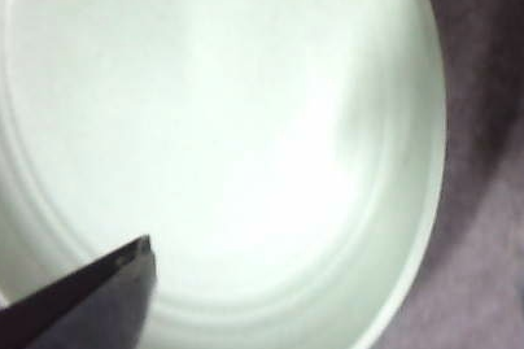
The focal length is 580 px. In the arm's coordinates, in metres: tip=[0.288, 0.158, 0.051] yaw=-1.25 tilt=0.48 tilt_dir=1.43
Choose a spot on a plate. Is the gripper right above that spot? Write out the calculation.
Plate: pixel (178, 43)
Going straight down, the gripper lands at: (385, 215)
Offset right in the picture ≈ -0.073 m
Offset up in the picture ≈ 0.045 m
Picture right, in the arm's axes = (cos(yaw), sin(yaw)) = (cos(-1.25), sin(-1.25)) = (0.315, -0.949)
Picture up, in the arm's axes = (-sin(yaw), cos(yaw)) = (0.949, 0.315)
Move = offset right × picture right + offset up × picture up = -0.073 × (0.315, -0.949) + 0.045 × (0.949, 0.315) = (0.020, 0.083) m
Goal = tip + move = (0.288, 0.158) + (0.020, 0.083) = (0.308, 0.241) m
Distance to move = √(0.020² + 0.083²) = 0.085 m
Lined up (within 0.02 m)? 0.085 ≥ 0.02, so no
